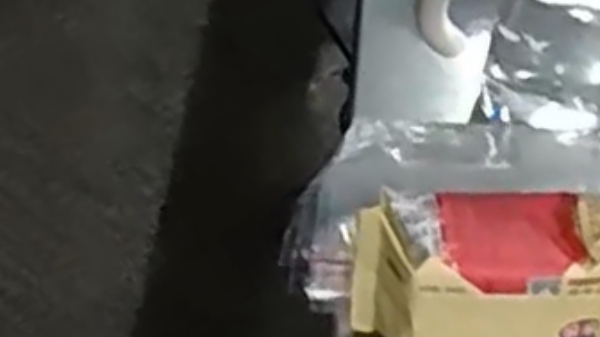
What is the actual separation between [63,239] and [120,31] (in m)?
0.485

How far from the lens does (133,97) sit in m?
1.772

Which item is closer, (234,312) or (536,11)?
(536,11)

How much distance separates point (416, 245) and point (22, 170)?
1.218m

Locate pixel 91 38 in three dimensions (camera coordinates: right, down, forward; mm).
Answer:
(-338, -212, 1885)

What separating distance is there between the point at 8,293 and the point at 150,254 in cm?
19.2

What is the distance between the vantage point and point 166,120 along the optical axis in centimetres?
173.3

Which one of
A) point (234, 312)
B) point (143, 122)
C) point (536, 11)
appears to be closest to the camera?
point (536, 11)

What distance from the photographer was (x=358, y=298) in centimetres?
54.4

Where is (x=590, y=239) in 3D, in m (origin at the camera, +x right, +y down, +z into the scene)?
(0.124, 0.031, 0.506)

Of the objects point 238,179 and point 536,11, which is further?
point 238,179

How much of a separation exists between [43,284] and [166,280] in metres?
0.174

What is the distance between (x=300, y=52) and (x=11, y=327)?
0.530 m

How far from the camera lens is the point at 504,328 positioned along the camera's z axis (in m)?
0.506

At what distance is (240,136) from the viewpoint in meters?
1.580

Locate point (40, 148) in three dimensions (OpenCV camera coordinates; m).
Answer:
(-0.378, -0.029, 1.675)

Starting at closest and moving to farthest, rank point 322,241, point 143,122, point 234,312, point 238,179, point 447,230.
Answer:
point 447,230 < point 322,241 < point 234,312 < point 238,179 < point 143,122

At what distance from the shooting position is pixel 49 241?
154.2 centimetres

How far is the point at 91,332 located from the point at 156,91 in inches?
18.93

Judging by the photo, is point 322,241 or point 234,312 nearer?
point 322,241

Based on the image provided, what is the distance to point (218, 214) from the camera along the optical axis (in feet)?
4.836

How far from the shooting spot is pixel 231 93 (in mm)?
1671

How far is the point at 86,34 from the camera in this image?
1.898m
